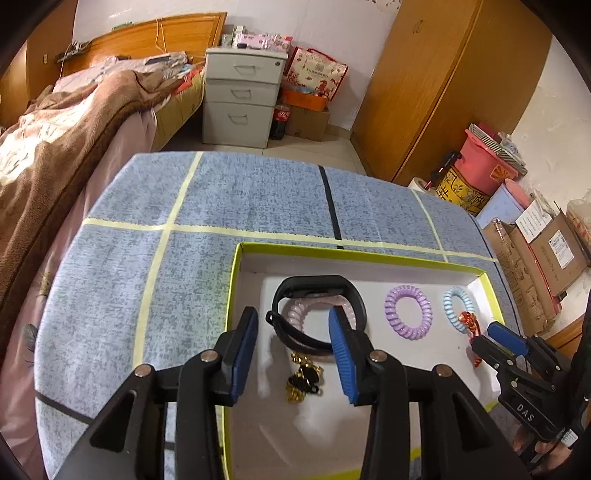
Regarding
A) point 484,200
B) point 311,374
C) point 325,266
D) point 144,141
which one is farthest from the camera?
point 484,200

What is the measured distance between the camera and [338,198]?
24.6 centimetres

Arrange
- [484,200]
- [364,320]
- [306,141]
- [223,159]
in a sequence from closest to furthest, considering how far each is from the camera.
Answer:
1. [364,320]
2. [223,159]
3. [484,200]
4. [306,141]

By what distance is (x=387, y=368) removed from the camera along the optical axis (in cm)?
6.8

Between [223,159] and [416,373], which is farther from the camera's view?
[223,159]

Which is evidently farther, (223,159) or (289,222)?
(223,159)

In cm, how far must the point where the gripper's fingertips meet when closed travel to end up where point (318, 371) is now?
4.5

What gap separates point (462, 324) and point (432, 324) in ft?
0.14

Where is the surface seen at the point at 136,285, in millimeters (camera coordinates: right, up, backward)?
(-115, -23, -139)

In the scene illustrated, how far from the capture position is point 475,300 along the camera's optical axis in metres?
0.21

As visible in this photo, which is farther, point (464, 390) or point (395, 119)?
point (395, 119)

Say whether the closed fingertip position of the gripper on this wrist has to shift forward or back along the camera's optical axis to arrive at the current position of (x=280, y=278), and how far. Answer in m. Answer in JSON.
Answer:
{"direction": "forward", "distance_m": 0.041}

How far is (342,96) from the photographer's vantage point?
1304 mm

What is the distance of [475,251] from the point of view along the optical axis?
0.886 ft

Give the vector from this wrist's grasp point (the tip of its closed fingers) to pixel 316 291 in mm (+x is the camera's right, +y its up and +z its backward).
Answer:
(17, 10, -21)

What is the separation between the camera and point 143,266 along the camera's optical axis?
0.489 ft

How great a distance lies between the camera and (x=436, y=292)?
0.20 meters

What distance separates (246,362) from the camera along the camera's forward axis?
8.5cm

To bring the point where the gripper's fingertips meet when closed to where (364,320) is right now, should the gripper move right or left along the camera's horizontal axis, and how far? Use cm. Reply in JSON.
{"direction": "right", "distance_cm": 5.0}

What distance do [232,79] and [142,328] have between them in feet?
3.80

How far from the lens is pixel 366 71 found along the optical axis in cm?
112.5

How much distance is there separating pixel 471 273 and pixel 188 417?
281 millimetres

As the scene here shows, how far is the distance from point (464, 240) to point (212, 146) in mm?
1257

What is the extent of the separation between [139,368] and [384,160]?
1.25 meters

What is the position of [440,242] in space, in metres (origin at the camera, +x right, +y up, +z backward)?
(0.196, 0.016, -0.254)

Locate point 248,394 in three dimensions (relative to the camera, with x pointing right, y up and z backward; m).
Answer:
(-0.026, -0.086, -0.118)

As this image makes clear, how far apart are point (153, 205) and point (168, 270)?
0.258 ft
